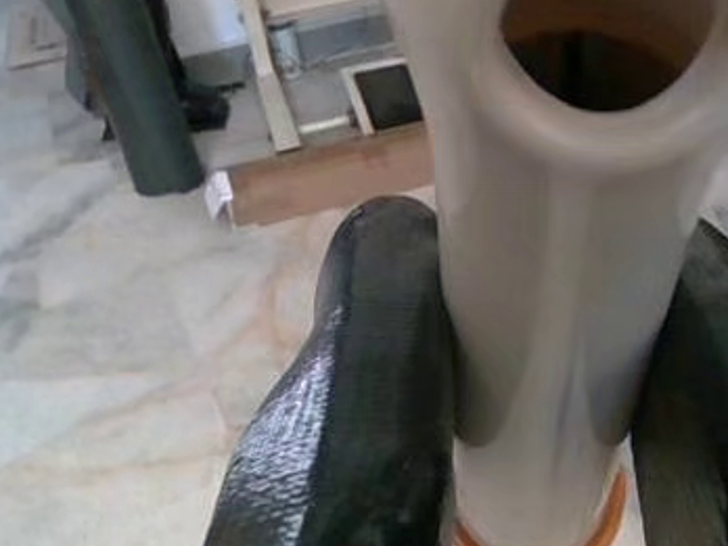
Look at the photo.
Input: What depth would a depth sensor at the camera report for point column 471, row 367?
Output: 7.9 centimeters from the camera.
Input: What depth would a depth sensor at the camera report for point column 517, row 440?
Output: 8.5 centimeters from the camera.
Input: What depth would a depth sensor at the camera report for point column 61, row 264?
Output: 143.8 centimeters from the camera.
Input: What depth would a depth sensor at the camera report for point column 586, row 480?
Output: 9.3 centimeters from the camera.
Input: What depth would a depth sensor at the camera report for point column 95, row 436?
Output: 114.4 centimeters from the camera.
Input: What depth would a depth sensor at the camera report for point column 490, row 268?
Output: 6.8 centimeters from the camera.
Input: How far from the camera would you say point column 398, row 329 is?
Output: Its depth is about 7.2 centimeters.
